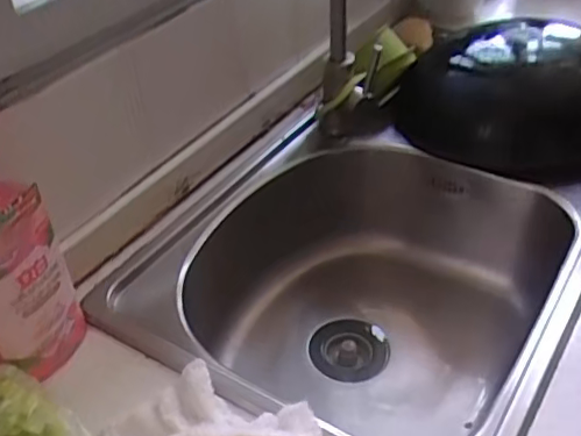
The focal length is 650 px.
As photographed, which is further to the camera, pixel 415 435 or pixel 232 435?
pixel 415 435

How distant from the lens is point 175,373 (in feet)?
2.026

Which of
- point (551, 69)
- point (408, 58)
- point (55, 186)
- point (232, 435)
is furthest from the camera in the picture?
point (55, 186)

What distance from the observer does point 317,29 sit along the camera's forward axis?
99.2 cm

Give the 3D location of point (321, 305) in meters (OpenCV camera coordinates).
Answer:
(0.048, 0.134, 1.004)

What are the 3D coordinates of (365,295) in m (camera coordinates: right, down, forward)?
(0.113, 0.119, 0.994)

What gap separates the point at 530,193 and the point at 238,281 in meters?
0.475

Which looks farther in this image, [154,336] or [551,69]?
[551,69]

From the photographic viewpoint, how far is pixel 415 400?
813 millimetres

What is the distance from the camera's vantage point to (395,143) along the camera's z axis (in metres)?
0.937

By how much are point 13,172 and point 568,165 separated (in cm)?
108.4

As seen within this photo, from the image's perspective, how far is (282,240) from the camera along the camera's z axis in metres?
1.048

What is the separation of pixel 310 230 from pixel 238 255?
0.126m

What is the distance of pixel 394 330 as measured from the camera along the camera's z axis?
970 millimetres

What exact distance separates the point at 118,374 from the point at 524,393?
387mm

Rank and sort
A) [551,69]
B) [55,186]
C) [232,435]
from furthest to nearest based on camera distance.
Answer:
[55,186]
[551,69]
[232,435]

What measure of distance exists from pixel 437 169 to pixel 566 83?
0.196 metres

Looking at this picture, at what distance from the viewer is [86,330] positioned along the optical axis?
2.227ft

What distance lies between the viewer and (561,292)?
68.5cm

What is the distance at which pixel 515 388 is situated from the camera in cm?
60.8

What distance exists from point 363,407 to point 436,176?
13.13 inches

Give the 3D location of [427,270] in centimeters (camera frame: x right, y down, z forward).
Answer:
(20.1, 7.7, 96.1)

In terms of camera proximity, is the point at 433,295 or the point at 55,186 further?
the point at 55,186
